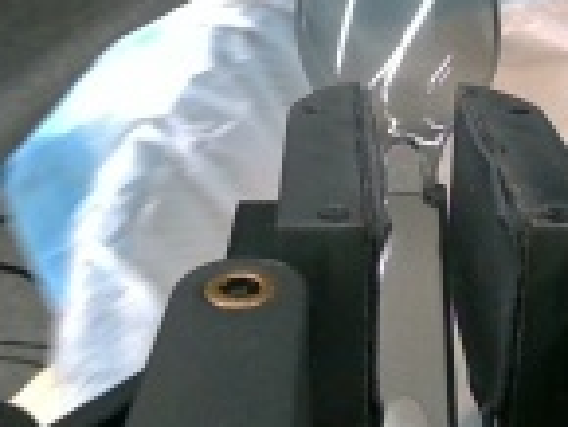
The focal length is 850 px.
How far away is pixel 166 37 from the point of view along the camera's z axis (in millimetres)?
217

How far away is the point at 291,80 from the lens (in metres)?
0.232

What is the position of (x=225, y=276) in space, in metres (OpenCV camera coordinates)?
(-0.005, 0.005, 0.074)

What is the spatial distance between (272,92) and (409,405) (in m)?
0.152

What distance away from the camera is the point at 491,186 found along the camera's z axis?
8.6 cm

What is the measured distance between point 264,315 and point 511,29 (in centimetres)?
20.9

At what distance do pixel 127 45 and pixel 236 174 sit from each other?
0.045 meters

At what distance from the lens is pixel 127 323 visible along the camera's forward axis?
0.188 m

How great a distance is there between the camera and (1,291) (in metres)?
1.443

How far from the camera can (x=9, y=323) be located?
1402 millimetres

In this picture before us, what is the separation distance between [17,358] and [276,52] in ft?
4.020

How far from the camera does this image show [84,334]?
7.35 inches

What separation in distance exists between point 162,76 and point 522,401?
146mm

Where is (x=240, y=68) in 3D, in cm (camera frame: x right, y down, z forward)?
(-1.1, -3.7, 21.7)

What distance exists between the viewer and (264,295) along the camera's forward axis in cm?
7.2

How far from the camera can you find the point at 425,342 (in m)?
0.088

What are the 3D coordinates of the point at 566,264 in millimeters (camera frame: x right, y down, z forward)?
(26, 5, 77)

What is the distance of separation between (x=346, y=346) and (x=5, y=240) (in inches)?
59.45
